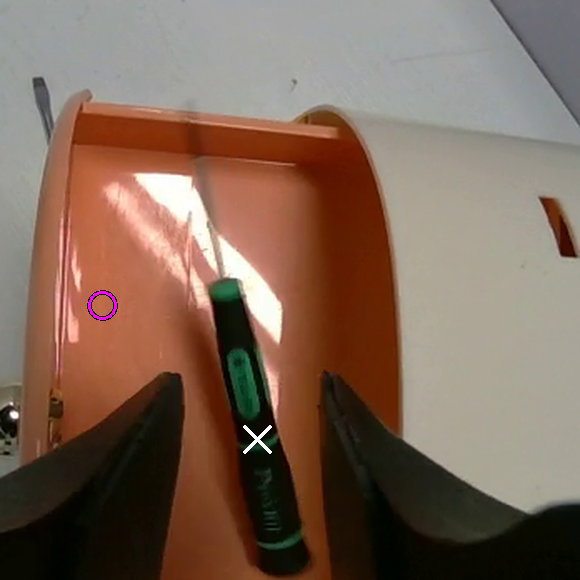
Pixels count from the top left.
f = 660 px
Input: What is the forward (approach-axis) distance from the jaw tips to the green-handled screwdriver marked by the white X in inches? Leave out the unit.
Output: 0.6
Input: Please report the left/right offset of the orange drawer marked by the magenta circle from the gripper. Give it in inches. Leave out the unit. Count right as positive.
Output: -2.0
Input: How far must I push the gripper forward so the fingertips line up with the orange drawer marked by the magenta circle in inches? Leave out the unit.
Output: 2.2
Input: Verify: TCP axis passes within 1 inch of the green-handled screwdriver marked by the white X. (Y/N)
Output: N
